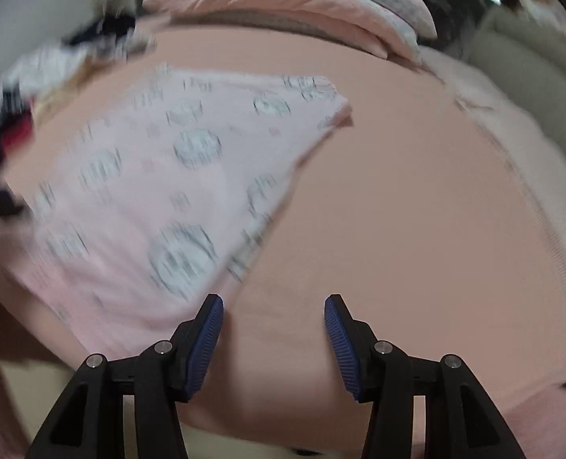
Input: Say the depth of the spot at (x=210, y=227). I need it in centimeters.
Output: 16.1
Input: Say which is more distant from the camera: the spot at (x=367, y=161) or the spot at (x=116, y=214).
Output: spot at (x=367, y=161)
Input: In terms of distance from the camera, does the spot at (x=96, y=295) exceed the spot at (x=421, y=160)? (Y/N)
Output: N
Input: Is it more than 33 cm from the camera to the spot at (x=123, y=279)? (Y/N)
Output: N
